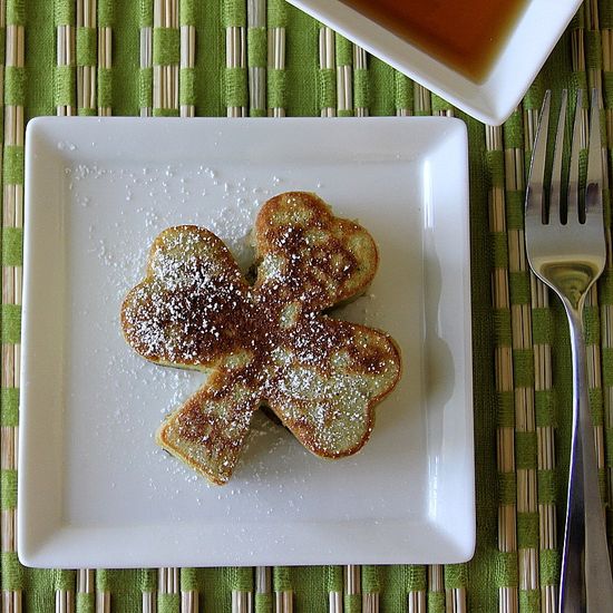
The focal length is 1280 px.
[request] Tell me the distance between the camera and the fork tines.
[reply] 0.423 meters from the camera.
[request] Find the distance between the square white dish located at (132, 395) and the camera.
[reply] Close to 0.414 meters.
[request] How far from the camera would you say the spot at pixel (590, 310) is?
[reply] Its depth is about 0.430 meters.
[request] I want to know how far the square white dish located at (132, 395) is from the spot at pixel (604, 429).
[reply] I'd say 0.158 meters.
[request] How far is the shamrock-shaped pancake from where the picture was taken?
[reply] It's roughly 0.397 meters from the lens.
[request] How far from the camera would you say the spot at pixel (369, 162) is?
[reply] Estimated at 0.422 meters.
[request] Is the spot at pixel (604, 429) more than 0.6 meters from where the picture was taken?
[reply] No
